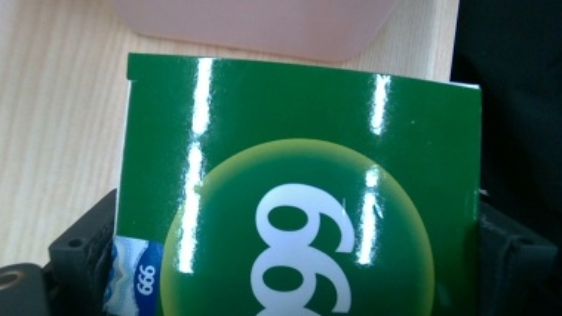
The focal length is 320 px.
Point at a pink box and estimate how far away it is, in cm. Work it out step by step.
Location: (252, 25)
Opposite edges: (135, 32), (377, 32)
Apparent size = 377 − 135 = 242 px
Actual size ≈ 13.3 cm
Depth = focal length × actual size / apparent size = 320 × 13.3 / 242 = 17.6 cm
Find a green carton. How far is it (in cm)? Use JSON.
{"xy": [289, 223], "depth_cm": 7.1}
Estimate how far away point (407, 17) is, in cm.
19.0
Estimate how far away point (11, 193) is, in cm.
18.8
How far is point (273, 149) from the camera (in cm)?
7.1
